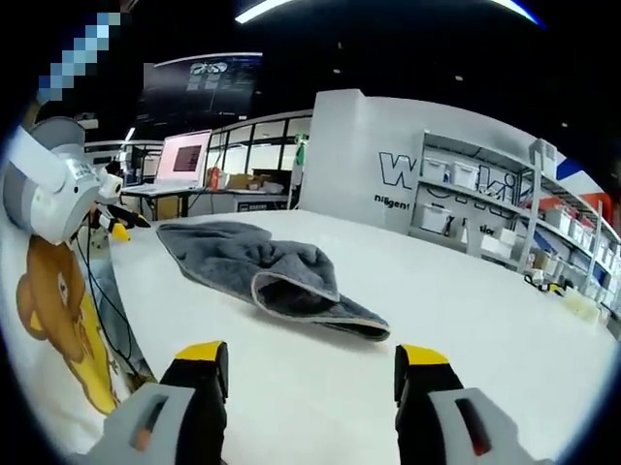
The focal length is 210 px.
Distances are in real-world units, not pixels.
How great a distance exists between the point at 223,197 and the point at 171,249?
196.4cm

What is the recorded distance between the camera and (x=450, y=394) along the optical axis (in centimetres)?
4.7

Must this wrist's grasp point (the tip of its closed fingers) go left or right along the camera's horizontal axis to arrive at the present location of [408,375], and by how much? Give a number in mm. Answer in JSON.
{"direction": "right", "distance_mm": 30}

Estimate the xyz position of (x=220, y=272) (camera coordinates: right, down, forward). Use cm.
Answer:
(-15.0, 4.1, 31.3)

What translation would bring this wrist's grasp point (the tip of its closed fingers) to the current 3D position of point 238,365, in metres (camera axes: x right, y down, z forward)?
(-0.083, 0.060, 0.039)

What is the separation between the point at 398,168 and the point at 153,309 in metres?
3.13

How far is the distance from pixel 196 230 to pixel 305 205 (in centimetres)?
282.1

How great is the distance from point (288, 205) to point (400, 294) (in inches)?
109.41

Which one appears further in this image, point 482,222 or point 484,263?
point 482,222

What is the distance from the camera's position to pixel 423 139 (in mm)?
1824

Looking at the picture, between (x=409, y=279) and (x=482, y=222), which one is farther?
(x=482, y=222)

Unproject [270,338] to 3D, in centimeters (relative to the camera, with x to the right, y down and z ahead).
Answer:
(-4.8, 10.4, 21.5)

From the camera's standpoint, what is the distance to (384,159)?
106.91 inches

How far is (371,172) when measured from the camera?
2858 mm

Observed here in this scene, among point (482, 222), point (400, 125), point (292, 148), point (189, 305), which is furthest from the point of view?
point (292, 148)

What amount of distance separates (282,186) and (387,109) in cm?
208.9

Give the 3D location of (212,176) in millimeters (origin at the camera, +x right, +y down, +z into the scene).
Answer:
(-1265, -904, 2263)

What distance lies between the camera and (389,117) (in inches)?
98.77

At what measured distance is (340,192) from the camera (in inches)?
118.54

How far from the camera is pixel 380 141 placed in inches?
105.14

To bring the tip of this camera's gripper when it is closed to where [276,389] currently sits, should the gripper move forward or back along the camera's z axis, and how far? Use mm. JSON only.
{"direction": "forward", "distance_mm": 21}

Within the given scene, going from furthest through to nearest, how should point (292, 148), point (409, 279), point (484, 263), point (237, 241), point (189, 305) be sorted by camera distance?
point (292, 148)
point (484, 263)
point (409, 279)
point (237, 241)
point (189, 305)

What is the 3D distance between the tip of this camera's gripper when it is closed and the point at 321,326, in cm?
13.1

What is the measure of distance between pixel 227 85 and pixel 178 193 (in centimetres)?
50.7

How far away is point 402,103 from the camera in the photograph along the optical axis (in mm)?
2364

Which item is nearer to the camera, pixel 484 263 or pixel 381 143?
pixel 484 263

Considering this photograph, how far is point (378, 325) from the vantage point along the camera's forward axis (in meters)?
0.21
